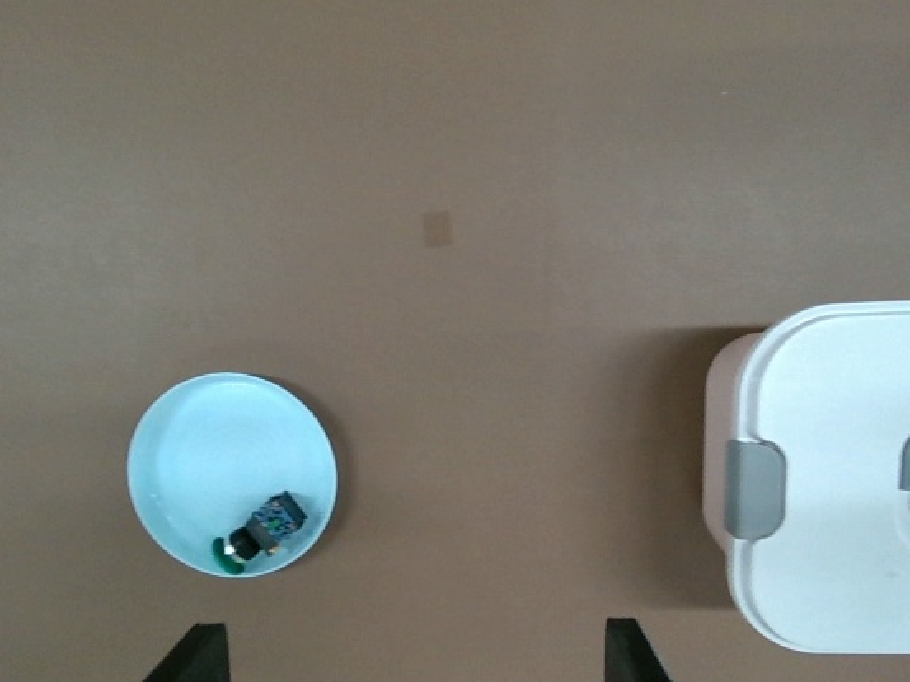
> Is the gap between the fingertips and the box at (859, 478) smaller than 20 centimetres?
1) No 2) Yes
1
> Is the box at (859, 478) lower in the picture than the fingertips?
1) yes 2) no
2
